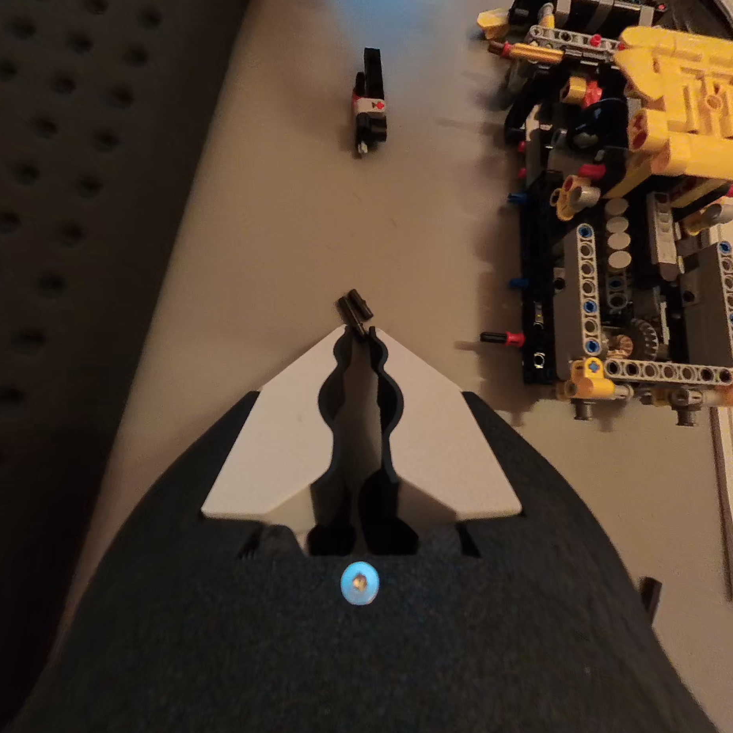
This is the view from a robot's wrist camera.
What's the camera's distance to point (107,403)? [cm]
12.5 centimeters
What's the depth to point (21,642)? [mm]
110 millimeters
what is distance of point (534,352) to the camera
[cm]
15.2 centimeters
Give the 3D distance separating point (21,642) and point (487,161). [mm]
289 millimeters
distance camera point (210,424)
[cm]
13.9 centimeters
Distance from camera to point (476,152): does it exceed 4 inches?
Yes
